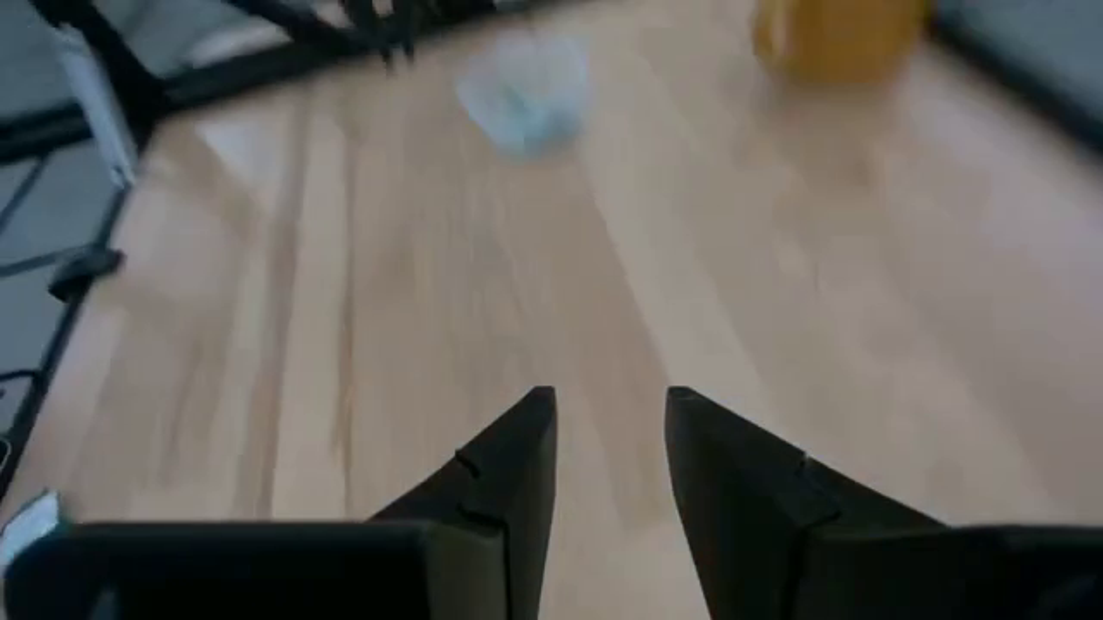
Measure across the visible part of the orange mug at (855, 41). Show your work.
Physical size ≈ 12.1 cm
Opposite edges: (754, 41), (916, 41)
Size in pixels = 916 − 754 = 162 px
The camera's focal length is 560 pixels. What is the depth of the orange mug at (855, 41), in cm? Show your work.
Distance from the camera = focal length × physical size ÷ size in pixels = 560 × 12.1 ÷ 162 = 41.8 cm
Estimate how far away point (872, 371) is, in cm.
29.4
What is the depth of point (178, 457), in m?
0.341
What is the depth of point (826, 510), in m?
0.060
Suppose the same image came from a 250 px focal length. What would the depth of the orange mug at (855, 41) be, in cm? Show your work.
Distance from the camera = focal length × physical size ÷ size in pixels = 250 × 12.1 ÷ 162 = 18.7 cm
